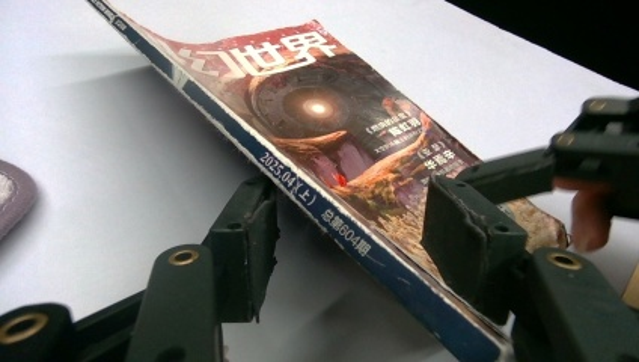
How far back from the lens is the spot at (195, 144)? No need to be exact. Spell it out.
Nineteen centimetres.
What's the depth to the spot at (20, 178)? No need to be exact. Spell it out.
Fifteen centimetres.
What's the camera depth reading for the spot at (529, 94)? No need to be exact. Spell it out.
Thirty-three centimetres.
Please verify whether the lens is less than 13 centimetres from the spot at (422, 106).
No.
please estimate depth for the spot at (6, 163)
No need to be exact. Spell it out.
Sixteen centimetres.
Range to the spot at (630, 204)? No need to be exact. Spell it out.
Fifteen centimetres.
